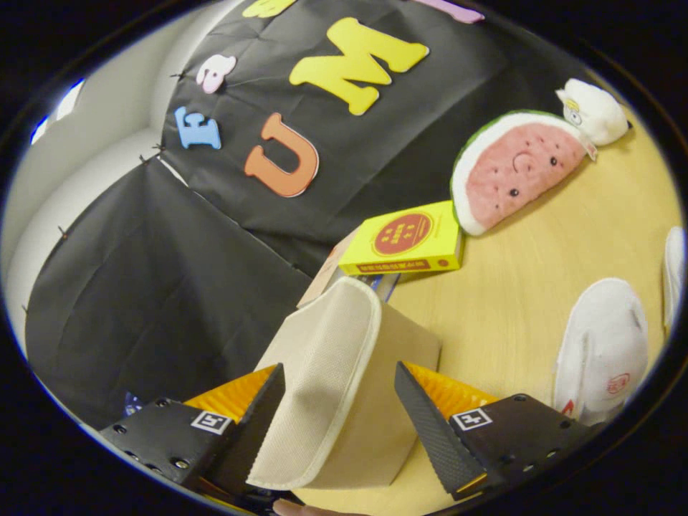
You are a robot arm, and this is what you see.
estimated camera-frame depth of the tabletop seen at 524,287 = 22.2cm
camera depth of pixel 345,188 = 75.7cm
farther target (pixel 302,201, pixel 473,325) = pixel 302,201
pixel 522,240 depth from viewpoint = 27.5cm
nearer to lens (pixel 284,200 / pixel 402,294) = pixel 402,294
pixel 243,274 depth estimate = 100.0cm
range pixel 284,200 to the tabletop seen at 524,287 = 87.4cm
